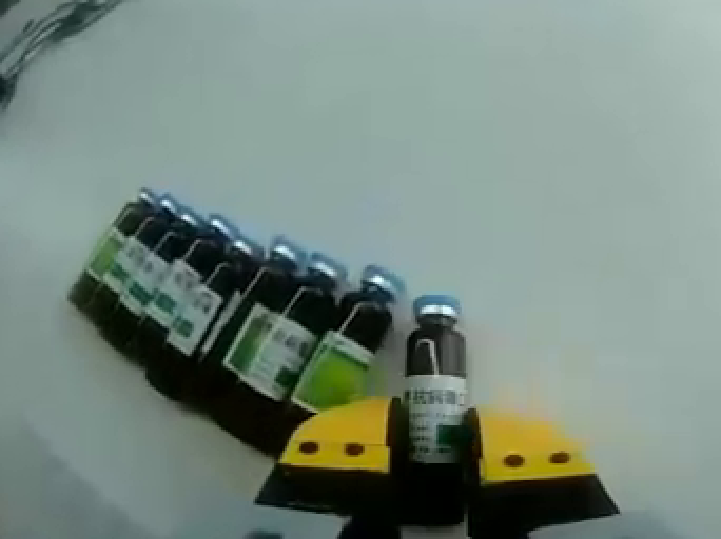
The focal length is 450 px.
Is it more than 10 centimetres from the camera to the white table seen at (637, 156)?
yes
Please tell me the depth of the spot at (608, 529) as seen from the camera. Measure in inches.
2.2
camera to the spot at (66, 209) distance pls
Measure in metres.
0.244
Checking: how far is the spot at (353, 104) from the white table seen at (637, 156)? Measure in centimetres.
13.3
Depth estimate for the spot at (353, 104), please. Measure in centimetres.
20.6
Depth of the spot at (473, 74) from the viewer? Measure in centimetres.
19.3
